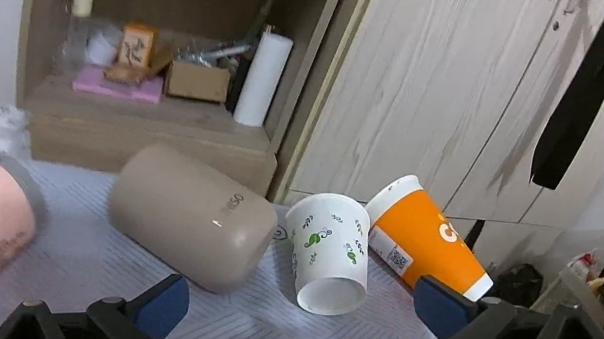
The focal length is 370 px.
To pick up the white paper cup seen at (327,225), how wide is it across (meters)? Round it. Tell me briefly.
Best guess: 0.06 meters.
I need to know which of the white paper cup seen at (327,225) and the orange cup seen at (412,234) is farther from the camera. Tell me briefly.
The orange cup sits farther back.
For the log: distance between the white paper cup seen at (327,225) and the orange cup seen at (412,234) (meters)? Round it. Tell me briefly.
Straight line: 0.09 meters.
